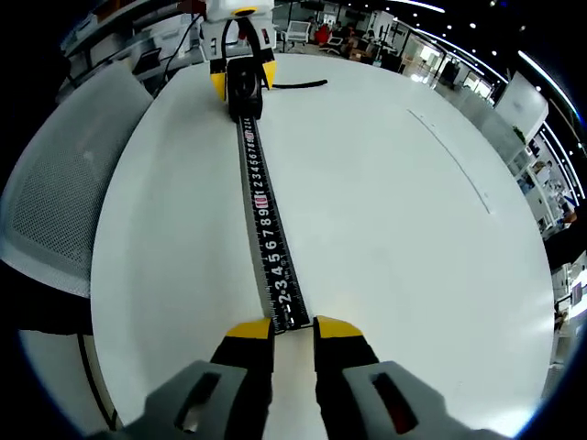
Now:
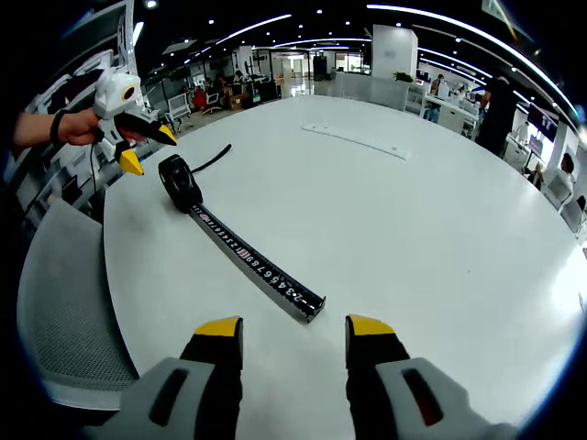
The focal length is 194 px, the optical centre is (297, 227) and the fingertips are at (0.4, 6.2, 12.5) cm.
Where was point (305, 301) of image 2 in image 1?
[289, 308]
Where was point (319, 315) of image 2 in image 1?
[291, 331]
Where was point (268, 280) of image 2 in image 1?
[266, 253]
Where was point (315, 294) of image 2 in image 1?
[305, 310]
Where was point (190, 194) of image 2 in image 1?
[248, 104]
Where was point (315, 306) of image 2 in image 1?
[296, 323]
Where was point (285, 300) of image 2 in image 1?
[267, 292]
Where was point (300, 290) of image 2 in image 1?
[293, 291]
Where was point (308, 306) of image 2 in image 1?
[287, 319]
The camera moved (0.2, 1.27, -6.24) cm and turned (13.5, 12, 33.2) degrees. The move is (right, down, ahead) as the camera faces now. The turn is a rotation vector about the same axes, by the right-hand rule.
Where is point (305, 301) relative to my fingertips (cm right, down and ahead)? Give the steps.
Same point in image 1: (289, 308)
Lens distortion: small
Without the rotation = (289, 308) rotated by (-13.5, -12, -33.2) degrees = (313, 368)
Parallax in y = 368 - 301 = 67 px
Pixels from centre = 368 - 227 = 141 px
Depth = (focal length * move down - pixels from centre * move ahead) / parallax = (194 * 1.27 - 141 * (-6.24)) / 67 = (246.38 - (-879.84)) / 67 = 1126.22 / 67 = 16.8 cm
Right of the camera ~ 0.7 cm
Down from the camera ~ 6.8 cm
From the fingertips = (right, down, depth) - fingertips = (0.7, 6.8, 16.8) - (0.4, 6.2, 12.5) = (0.3, 0.6, 4.3) cm
Would closing now pinch that exact spot? no
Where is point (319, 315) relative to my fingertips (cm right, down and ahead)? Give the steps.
Same point in image 1: (291, 331)
Lens distortion: small
Without the rotation = (291, 331) rotated by (-13.5, -12, -33.2) degrees = (330, 392)
Parallax in y = 392 - 315 = 77 px
Pixels from centre = 392 - 227 = 165 px
Depth = (focal length * move down - pixels from centre * move ahead) / parallax = (194 * 1.27 - 165 * (-6.24)) / 77 = (246.38 - (-1029.6)) / 77 = 1275.98 / 77 = 16.6 cm
Right of the camera ~ 2.1 cm
Down from the camera ~ 8.2 cm
From the fingertips = (right, down, depth) - fingertips = (2.1, 8.2, 16.6) - (0.4, 6.2, 12.5) = (1.7, 2.0, 4.1) cm
Would closing now pinch that exact spot? no
